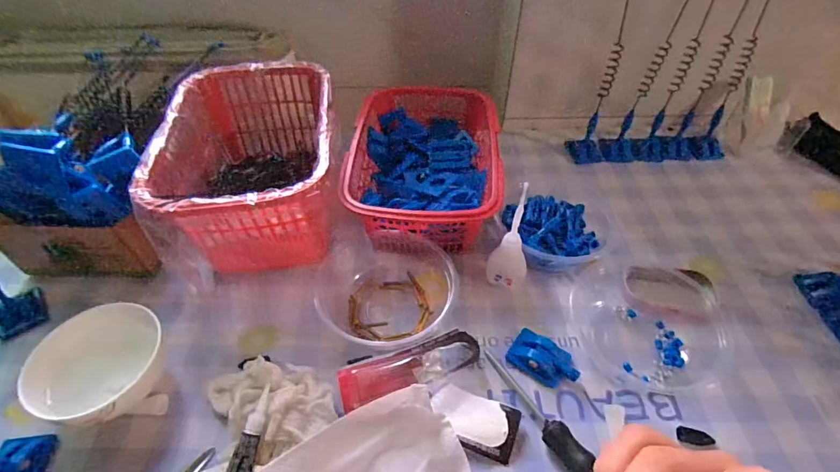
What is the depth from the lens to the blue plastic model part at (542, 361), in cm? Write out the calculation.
Edges: (512, 342), (577, 380)
Actual size parallel to the image plane ≈ 6.1 cm
Apparent size = √((577 − 512)² + (380 − 342)²) = 75 px
Focal length ≈ 420 px
Depth = focal length × actual size / apparent size = 420 × 6.1 / 75 = 34.2 cm
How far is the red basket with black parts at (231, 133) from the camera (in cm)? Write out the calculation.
Edges: (230, 65), (230, 273)
Actual size parallel to the image plane ≈ 21.5 cm
Apparent size = 273 − 65 = 208 px
Depth = focal length × actual size / apparent size = 420 × 21.5 / 208 = 43.4 cm
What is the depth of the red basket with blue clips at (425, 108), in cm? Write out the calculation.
Edges: (447, 87), (447, 251)
Actual size parallel to the image plane ≈ 17.8 cm
Apparent size = 251 − 87 = 164 px
Depth = focal length × actual size / apparent size = 420 × 17.8 / 164 = 45.6 cm
